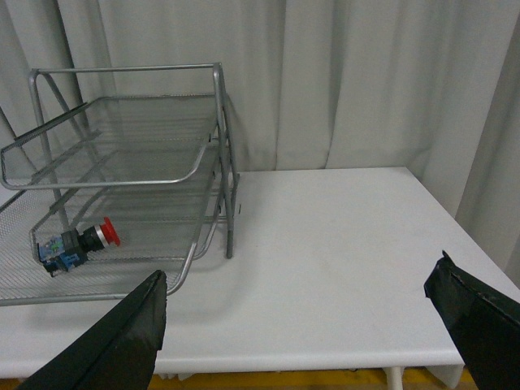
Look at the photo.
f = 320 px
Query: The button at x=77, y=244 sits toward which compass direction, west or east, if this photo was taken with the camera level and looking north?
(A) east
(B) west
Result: B
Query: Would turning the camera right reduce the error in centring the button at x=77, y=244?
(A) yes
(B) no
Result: B
